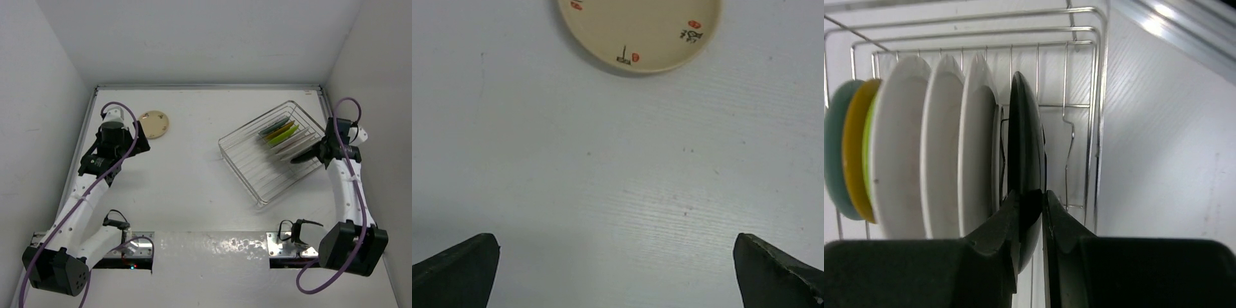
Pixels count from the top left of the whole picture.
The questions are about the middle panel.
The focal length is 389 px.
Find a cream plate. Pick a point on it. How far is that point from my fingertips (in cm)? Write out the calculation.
Where the fingertips would meet: at (612, 242), depth ≈ 14.9 cm
Cream plate: at (638, 8), depth ≈ 34.8 cm
Ahead = object depth - fingertip depth = 34.8 - 14.9 = 19.9 cm
Right of the fingertips ≈ 1.6 cm
Down from the fingertips ≈ -18.9 cm
Straight-line distance = sqrt(ahead^2 + right^2 + down^2) = sqrt(19.9^2 + 1.6^2 + (-18.9)^2) = 27.5 cm
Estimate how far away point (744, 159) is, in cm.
36.1
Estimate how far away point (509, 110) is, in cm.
32.5
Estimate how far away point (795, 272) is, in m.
0.098
